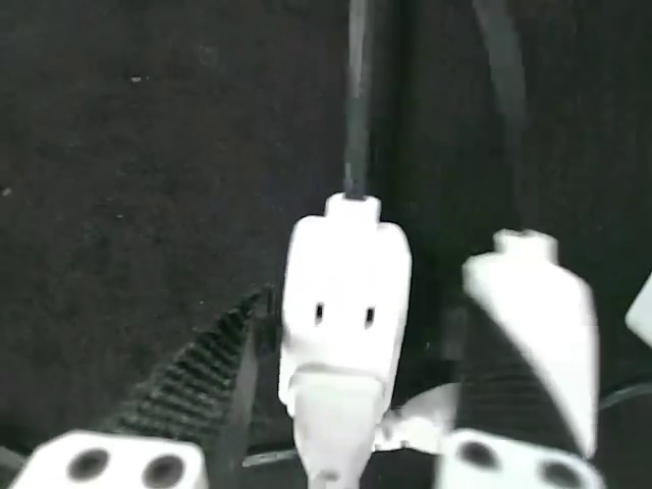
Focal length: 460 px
**Checking: how far is pixel (578, 92) from my camera right now (mm)?**
112 millimetres.

**Say the depth of pixel (240, 276). Report lengths in mm.**
125 millimetres.

**depth from camera for pixel (251, 292)
Report lengths in mm.**
127 millimetres.

**What is the distance between the camera and pixel (242, 177) (mm)?**
117 millimetres.

**Pixel (494, 67) — depth (mm)?**
112 millimetres.

**Give me the range from the camera to pixel (283, 124). Report lengths in mm.**
116 millimetres.

